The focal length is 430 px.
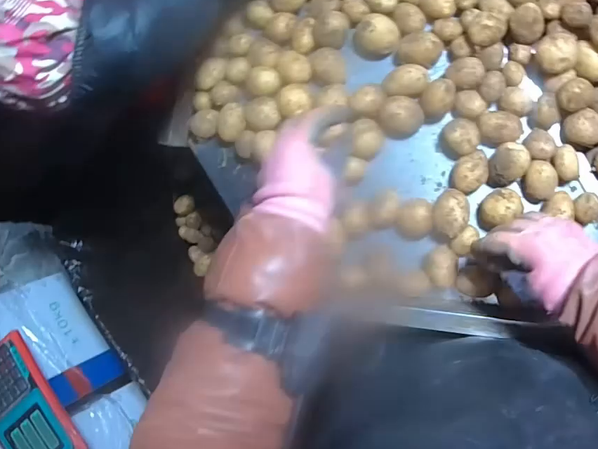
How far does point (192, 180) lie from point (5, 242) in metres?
0.640

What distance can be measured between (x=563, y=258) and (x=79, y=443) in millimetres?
740

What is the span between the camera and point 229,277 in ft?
1.189

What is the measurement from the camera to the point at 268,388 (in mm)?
344

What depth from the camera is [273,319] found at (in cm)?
36.2

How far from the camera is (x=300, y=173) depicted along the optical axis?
38.6cm

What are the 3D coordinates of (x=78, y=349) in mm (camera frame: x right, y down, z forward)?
(-517, 265, 869)

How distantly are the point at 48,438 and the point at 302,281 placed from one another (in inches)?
22.30

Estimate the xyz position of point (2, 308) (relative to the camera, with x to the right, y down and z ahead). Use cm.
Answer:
(-64.7, 15.1, 75.2)

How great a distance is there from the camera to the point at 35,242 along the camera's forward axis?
1.156 meters

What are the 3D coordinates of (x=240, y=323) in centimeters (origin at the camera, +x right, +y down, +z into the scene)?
(-5.0, 8.1, 35.1)

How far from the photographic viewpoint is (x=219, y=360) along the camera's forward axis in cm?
33.8

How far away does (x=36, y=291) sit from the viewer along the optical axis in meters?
0.861

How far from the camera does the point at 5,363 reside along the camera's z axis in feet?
1.977

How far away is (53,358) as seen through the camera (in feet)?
2.593
